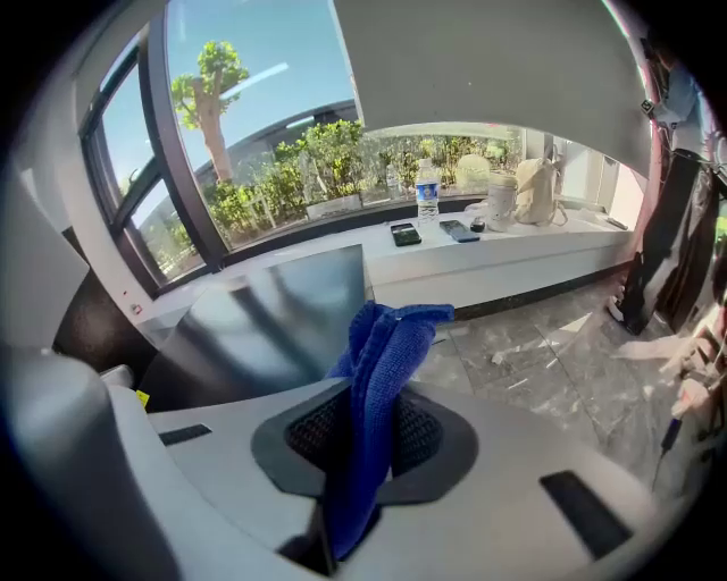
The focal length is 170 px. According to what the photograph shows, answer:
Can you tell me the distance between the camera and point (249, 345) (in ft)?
0.60

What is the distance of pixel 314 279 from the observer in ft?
0.87

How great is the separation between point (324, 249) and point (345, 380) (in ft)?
1.89

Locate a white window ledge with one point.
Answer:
(477, 267)

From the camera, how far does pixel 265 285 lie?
288 millimetres

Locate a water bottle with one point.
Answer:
(427, 187)

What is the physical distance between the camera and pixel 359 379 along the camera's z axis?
9.0cm

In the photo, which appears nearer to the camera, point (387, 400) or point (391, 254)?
point (387, 400)

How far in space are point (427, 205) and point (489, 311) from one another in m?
0.55

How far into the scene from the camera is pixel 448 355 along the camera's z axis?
0.61 meters

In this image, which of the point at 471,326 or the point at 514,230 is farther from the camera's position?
the point at 471,326

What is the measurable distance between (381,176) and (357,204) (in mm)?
162

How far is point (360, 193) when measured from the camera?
698mm

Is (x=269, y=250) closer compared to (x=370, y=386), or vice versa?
(x=370, y=386)

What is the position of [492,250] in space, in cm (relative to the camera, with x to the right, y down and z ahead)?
(38.9, -13.5, 47.0)

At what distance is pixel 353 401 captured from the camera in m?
0.09

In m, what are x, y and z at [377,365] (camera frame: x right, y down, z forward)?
(0.004, 0.039, 0.087)

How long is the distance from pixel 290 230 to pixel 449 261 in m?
0.67

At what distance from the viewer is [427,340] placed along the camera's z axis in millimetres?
90
